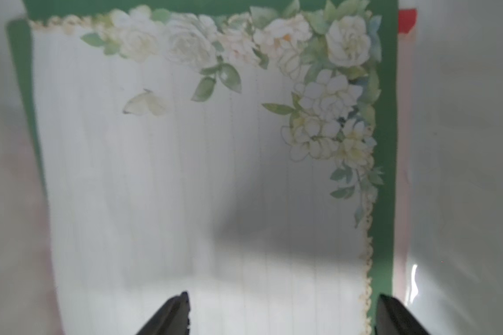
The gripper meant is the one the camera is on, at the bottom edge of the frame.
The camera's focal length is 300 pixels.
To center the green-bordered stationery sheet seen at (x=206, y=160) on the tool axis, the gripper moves 29 millimetres left and 36 millimetres up.
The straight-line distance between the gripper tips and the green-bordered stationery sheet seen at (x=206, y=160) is 55 millimetres.
